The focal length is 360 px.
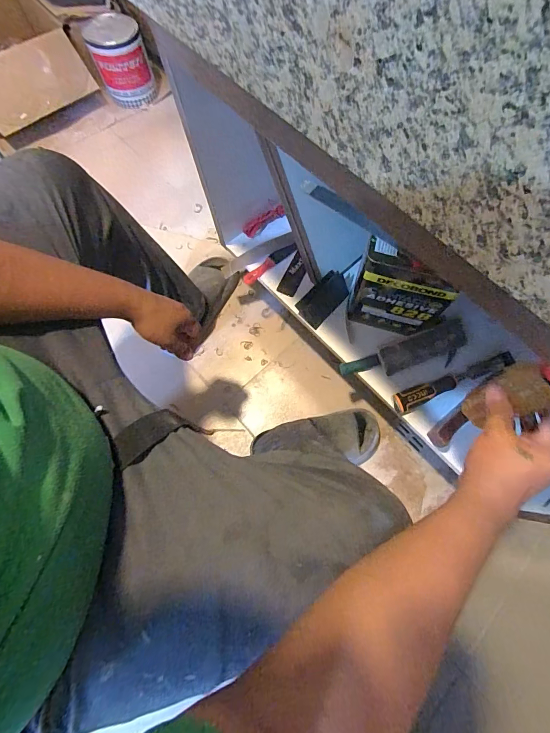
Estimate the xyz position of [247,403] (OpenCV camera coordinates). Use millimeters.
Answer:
(-55, 71, 899)

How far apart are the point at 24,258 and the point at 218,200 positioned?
42.2 centimetres

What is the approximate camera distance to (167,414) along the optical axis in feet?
1.463

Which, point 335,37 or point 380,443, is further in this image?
point 380,443

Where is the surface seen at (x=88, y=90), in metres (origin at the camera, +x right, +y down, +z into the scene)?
(-0.611, -0.935, 1.159)

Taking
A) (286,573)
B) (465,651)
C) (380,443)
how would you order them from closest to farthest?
(286,573) → (465,651) → (380,443)

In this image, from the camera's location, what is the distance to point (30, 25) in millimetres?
1157

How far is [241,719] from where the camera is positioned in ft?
0.835

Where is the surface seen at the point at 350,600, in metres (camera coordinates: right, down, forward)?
(0.059, 0.163, 0.287)

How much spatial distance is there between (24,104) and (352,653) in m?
1.555

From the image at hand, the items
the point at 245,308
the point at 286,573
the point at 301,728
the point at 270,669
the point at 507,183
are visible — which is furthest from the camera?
the point at 245,308

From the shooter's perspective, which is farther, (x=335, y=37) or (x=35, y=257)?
(x=35, y=257)

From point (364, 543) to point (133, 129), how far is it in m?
1.459

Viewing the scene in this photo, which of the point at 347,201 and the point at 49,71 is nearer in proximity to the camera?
the point at 347,201

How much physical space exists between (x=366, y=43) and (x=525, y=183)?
12.4 centimetres

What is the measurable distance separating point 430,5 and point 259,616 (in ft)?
1.430

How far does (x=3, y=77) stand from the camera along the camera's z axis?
1066mm

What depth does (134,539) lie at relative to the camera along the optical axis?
36.6 centimetres

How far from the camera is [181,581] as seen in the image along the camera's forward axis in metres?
0.353

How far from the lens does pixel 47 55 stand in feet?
3.584

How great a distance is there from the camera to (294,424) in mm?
787

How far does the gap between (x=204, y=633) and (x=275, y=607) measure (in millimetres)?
60

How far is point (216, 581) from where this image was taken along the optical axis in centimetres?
35.1
